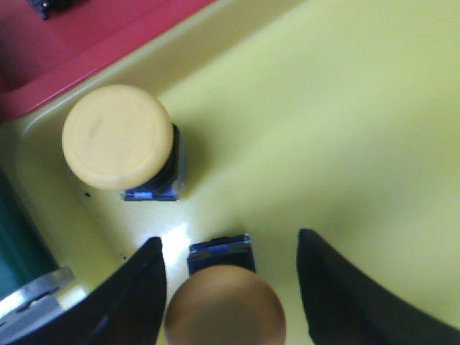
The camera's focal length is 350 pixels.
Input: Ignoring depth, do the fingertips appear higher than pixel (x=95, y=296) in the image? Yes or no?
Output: Yes
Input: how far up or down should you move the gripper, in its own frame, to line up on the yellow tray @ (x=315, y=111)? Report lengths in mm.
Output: Up 27 millimeters
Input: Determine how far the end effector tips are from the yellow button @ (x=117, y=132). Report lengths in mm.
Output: 61 millimeters
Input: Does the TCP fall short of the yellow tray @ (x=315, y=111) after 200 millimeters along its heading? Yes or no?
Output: No
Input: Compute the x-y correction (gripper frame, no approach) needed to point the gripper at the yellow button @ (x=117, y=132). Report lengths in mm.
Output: Left 43 millimeters, up 37 millimeters
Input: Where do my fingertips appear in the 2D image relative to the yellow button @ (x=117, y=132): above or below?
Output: Below
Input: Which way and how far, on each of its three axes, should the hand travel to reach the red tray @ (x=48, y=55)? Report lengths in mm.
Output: Left 110 millimeters, up 57 millimeters, forward 122 millimeters
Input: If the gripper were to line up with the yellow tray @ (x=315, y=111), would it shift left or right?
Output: Right
